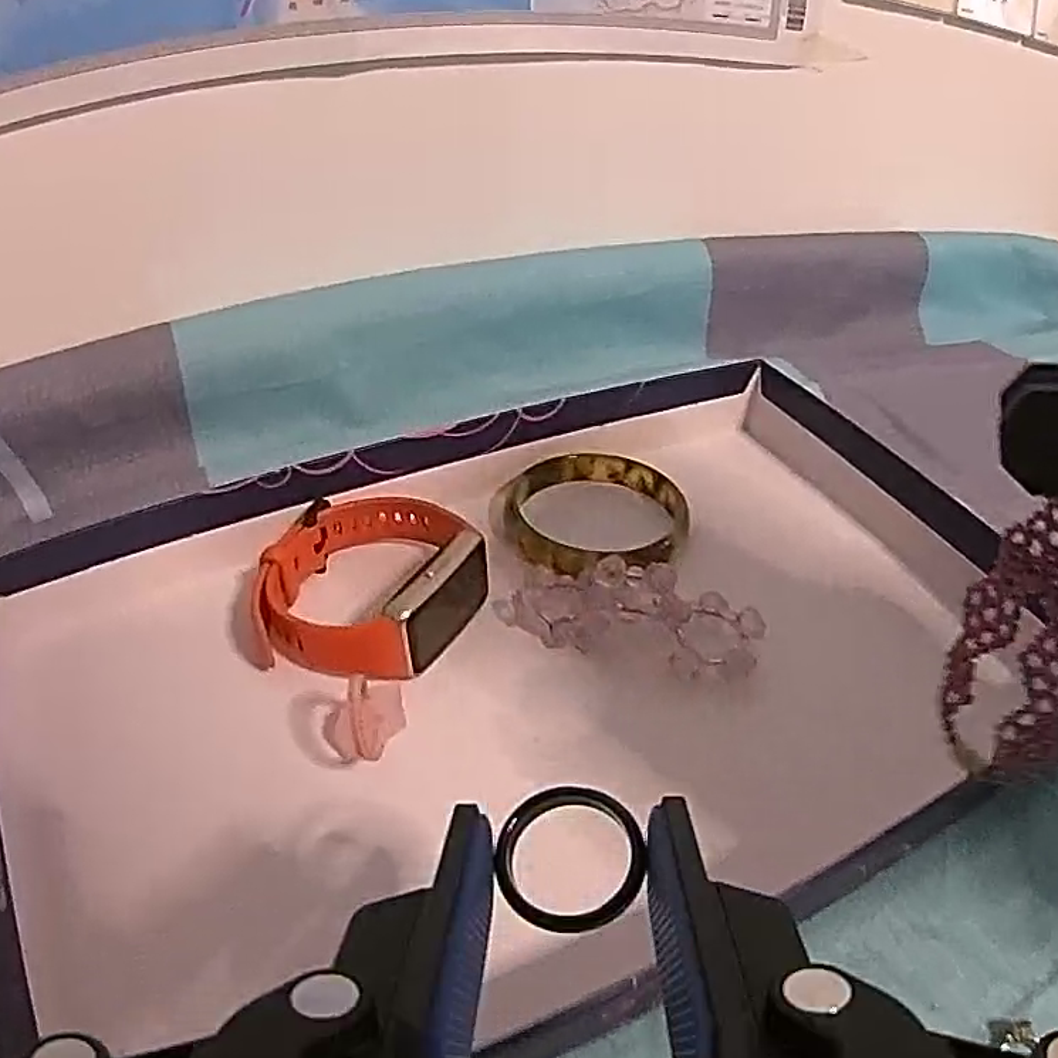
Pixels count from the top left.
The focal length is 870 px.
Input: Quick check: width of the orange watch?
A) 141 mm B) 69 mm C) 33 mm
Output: B)
